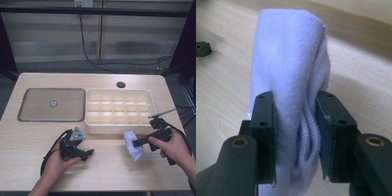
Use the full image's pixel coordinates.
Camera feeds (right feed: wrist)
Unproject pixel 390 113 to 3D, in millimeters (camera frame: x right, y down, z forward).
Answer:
(64, 10, 148)

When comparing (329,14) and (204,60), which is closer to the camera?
(329,14)

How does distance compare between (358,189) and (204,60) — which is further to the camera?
(204,60)

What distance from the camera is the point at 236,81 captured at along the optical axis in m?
0.21

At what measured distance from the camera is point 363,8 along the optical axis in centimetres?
14.6

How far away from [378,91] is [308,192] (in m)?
0.09

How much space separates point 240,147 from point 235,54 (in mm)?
172

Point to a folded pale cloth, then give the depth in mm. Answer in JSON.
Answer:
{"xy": [290, 62], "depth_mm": 89}

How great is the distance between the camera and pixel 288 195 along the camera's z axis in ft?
0.32

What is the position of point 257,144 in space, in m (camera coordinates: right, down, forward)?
(-0.013, 0.016, 0.072)

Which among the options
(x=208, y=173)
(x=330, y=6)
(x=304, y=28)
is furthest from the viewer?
(x=330, y=6)

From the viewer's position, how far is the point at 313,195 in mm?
166

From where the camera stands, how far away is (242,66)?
0.21 meters

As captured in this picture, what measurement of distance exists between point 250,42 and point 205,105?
88mm

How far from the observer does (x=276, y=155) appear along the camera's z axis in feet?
0.29

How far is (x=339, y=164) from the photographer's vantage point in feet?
0.25

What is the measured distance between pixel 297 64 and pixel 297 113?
2.0 cm

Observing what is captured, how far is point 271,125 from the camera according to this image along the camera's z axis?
71mm
